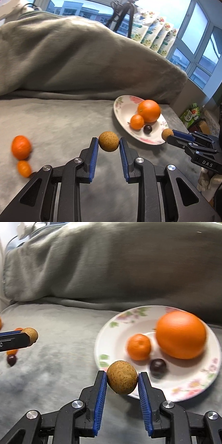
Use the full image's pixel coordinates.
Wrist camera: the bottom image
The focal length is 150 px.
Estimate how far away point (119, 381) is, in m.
0.115
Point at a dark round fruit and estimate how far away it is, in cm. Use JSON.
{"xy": [157, 365], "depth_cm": 18.5}
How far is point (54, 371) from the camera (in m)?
0.221
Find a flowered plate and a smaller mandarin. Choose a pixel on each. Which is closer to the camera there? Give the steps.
Flowered plate: pixel (117, 335), depth ≈ 23.7 cm
Smaller mandarin: pixel (139, 347), depth ≈ 19.9 cm
Comparison: 19.9 < 23.7
Answer: smaller mandarin
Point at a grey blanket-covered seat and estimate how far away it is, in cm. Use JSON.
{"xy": [61, 335], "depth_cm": 28.2}
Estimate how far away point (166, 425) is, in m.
0.066
